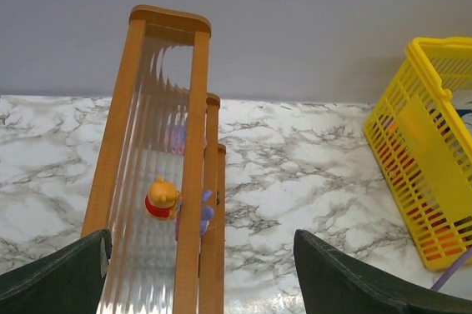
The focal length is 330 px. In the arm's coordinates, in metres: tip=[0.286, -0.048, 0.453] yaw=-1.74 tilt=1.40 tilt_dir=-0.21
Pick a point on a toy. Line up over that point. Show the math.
Toy: at (163, 197)
Where the gripper would land: (173, 303)
Offset right in the image ≈ -0.017 m
Offset up in the image ≈ 0.074 m
Image right, in the arm's axes = (cos(yaw), sin(yaw)) = (cos(-1.74), sin(-1.74)) = (-0.168, -0.986)
Image up, in the arm's axes = (-sin(yaw), cos(yaw)) = (0.986, -0.168)
Move = offset right * image right + offset up * image up = -0.017 * (-0.168, -0.986) + 0.074 * (0.986, -0.168) = (0.076, 0.004) m
Target = tip + move = (0.286, -0.048) + (0.076, 0.004) = (0.362, -0.044) m
Length of the move = sqrt(0.076^2 + 0.004^2) = 0.076 m
Lined up already (within 0.02 m)? 0.076 >= 0.02, so no
